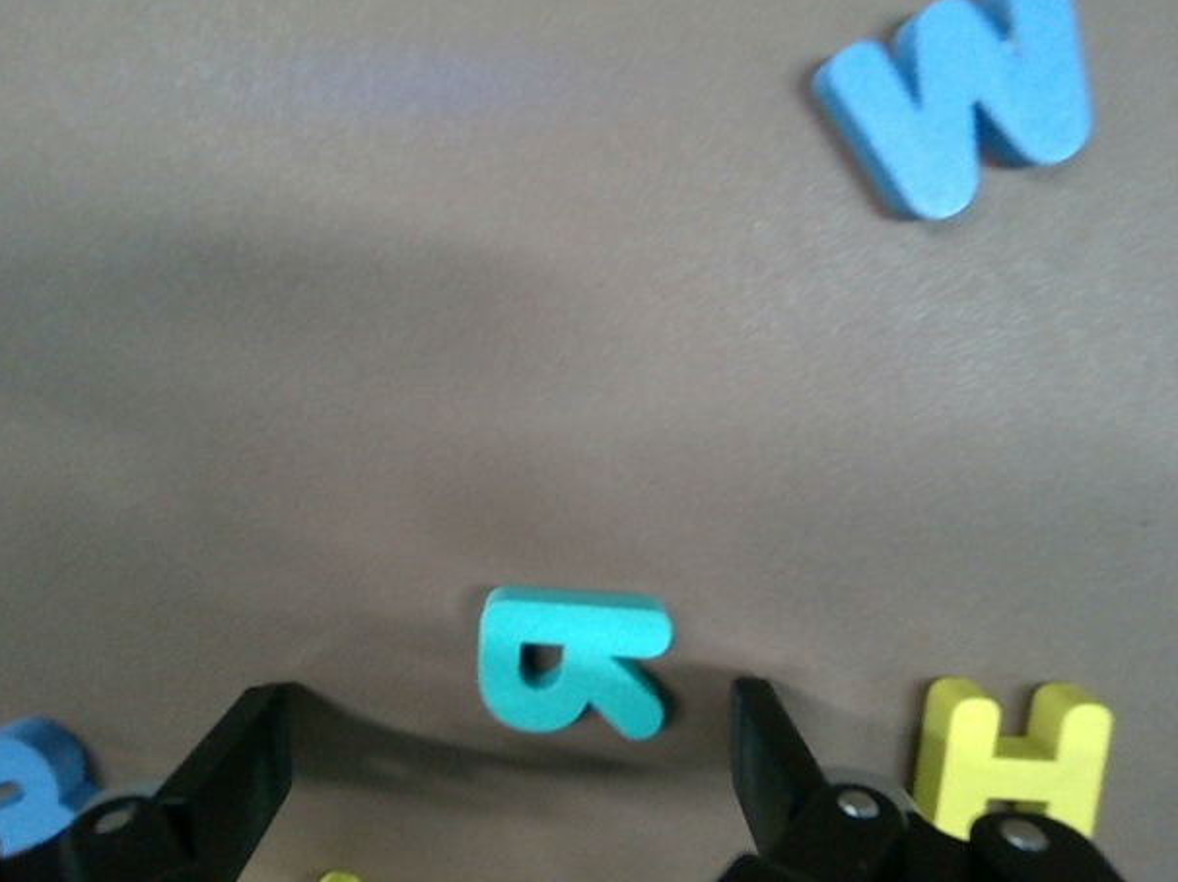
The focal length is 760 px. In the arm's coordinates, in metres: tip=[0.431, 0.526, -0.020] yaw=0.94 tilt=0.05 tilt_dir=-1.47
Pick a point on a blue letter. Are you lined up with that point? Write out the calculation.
Blue letter: at (990, 74)
Where the gripper would land: (510, 692)
Offset right in the image ≈ 0.082 m
Offset up in the image ≈ 0.119 m
Image right, in the arm's axes = (cos(yaw), sin(yaw)) = (cos(0.94), sin(0.94)) = (0.590, 0.808)
Image up, in the arm's axes = (-sin(yaw), cos(yaw)) = (-0.808, 0.590)
Move = offset right · image right + offset up · image up = 0.082 · (0.590, 0.808) + 0.119 · (-0.808, 0.590) = (-0.048, 0.136) m
Goal = tip + move = (0.431, 0.526) + (-0.048, 0.136) = (0.383, 0.662) m
Length of the move = √((-0.048)² + 0.136²) = 0.144 m
Lined up (within 0.02 m)? 0.144 ≥ 0.02, so no
